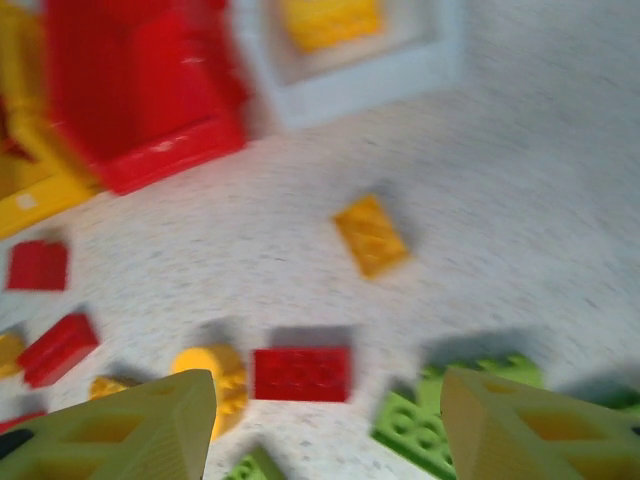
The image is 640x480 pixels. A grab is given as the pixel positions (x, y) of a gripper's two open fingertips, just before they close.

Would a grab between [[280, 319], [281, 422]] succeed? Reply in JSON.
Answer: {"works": true}

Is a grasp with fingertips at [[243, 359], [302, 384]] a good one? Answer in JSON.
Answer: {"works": false, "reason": "finger_hits_object"}

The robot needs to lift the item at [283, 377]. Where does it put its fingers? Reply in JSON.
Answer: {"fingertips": [[304, 329], [309, 413]]}

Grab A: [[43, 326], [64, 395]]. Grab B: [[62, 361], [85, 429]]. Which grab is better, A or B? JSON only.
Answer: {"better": "A", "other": "finger_hits_object"}

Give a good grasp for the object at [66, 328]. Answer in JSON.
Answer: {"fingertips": [[47, 311], [79, 394]]}

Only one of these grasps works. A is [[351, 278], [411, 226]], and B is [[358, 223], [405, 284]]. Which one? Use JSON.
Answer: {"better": "A", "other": "finger_hits_object"}

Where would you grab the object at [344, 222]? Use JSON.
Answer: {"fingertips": [[338, 260], [409, 219]]}

